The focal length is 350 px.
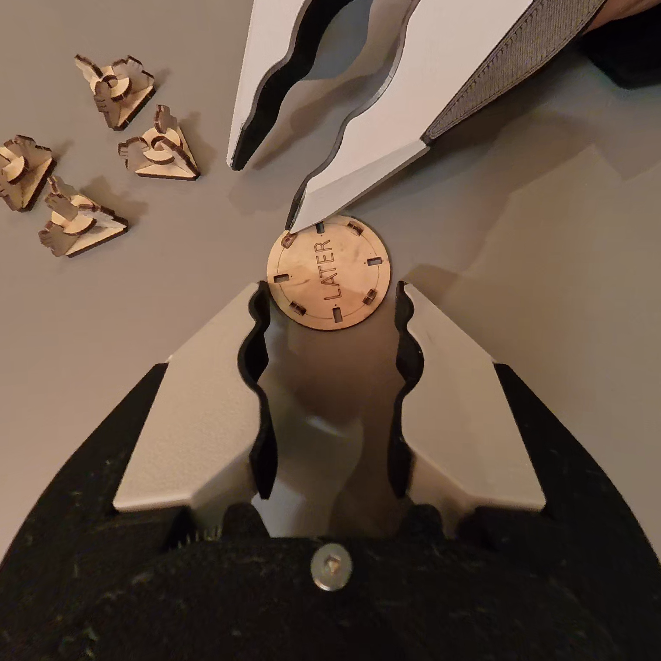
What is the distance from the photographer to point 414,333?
0.342 feet

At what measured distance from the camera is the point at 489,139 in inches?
6.52

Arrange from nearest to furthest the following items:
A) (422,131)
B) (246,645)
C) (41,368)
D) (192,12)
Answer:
(246,645) < (422,131) < (41,368) < (192,12)

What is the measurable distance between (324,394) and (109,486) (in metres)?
0.087

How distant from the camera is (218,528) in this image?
2.67 inches

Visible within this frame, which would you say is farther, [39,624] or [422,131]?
[422,131]

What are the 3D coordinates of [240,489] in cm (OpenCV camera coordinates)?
(-1.7, 3.1, 6.9)

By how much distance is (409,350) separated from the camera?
4.20 inches

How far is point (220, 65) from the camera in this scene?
0.175 metres

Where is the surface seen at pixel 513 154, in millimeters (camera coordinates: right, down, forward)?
(87, -83, 164)

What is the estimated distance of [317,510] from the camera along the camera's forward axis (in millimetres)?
136

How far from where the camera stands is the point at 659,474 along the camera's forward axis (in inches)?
5.35

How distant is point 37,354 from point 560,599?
7.27 inches

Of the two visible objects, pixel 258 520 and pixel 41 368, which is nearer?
pixel 258 520

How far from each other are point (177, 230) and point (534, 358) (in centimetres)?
16.5

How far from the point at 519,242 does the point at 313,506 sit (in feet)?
0.466

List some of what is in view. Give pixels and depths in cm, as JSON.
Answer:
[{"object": "grey table", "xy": [554, 270], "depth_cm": 15.3}, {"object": "round wooden disc", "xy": [329, 270], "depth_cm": 15.2}]

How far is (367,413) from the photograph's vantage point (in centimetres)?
14.2
